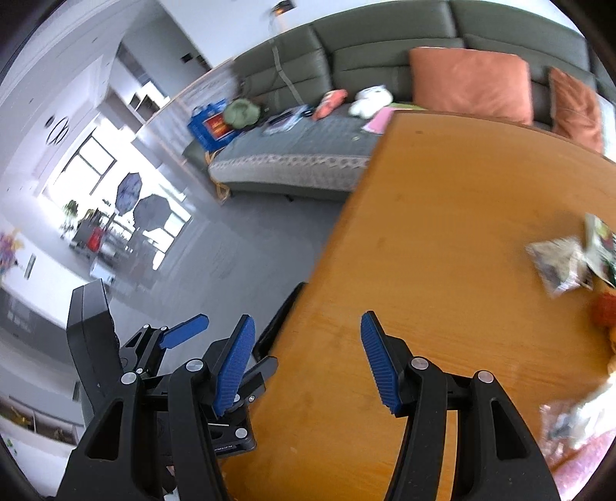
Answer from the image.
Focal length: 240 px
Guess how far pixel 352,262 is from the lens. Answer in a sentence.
In camera coordinates, pixel 352,262 has a depth of 0.300 m.

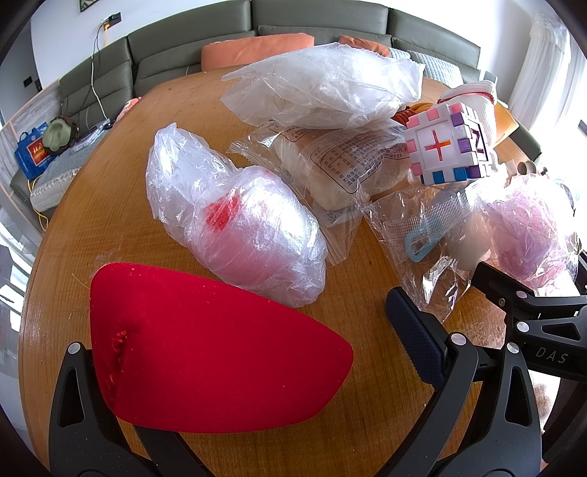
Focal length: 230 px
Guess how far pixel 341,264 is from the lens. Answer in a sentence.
In camera coordinates, pixel 341,264 has a depth of 0.127 m.

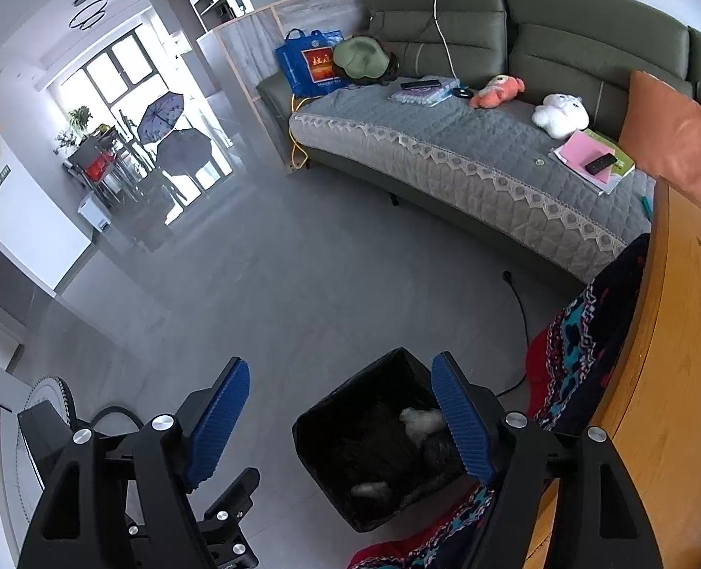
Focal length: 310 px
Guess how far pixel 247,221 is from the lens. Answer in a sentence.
In camera coordinates, pixel 247,221 has a depth of 1.588 m.

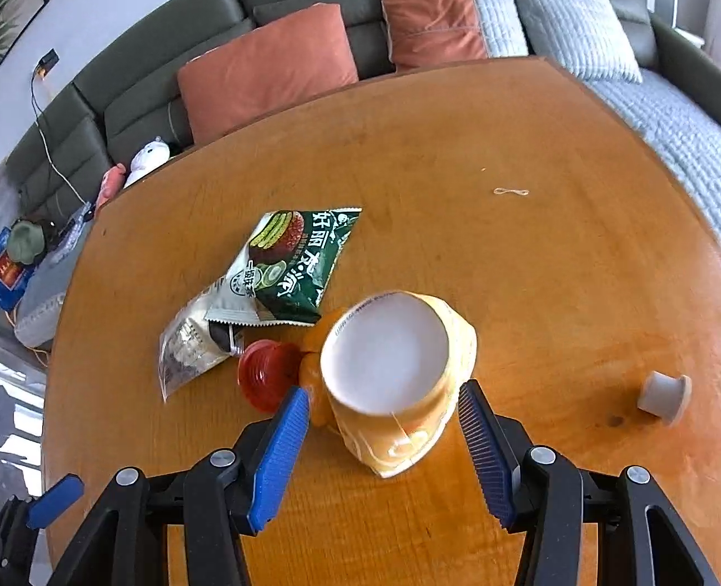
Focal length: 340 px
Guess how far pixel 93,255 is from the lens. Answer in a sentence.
In camera coordinates, pixel 93,255 has a depth of 0.388 m.

